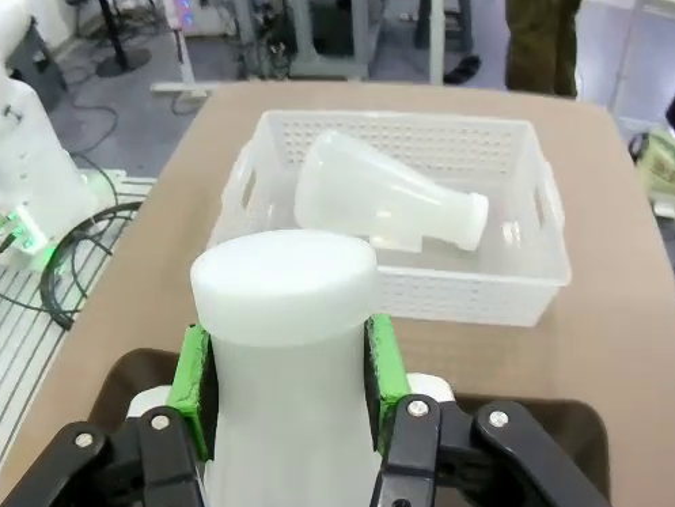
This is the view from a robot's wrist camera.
(1) how long the flask at x=385, y=207 is?
Solution: 16.8 centimetres end to end.
